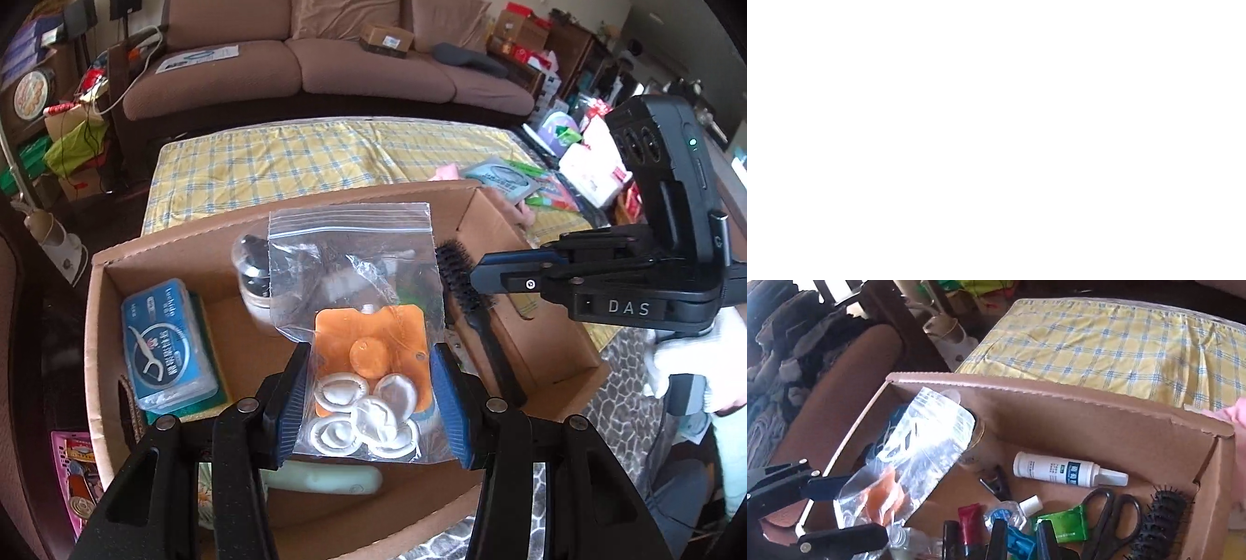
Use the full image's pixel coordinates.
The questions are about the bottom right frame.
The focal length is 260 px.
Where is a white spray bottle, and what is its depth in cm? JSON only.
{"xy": [1063, 469], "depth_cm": 22.6}
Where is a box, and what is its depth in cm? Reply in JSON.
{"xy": [1090, 428], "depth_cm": 19.3}
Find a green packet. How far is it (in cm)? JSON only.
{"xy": [1063, 522], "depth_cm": 21.5}
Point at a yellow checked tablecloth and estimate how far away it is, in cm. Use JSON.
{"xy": [1152, 347], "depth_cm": 29.1}
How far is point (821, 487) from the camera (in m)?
0.144
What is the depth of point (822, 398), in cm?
57.8
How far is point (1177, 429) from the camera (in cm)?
14.6
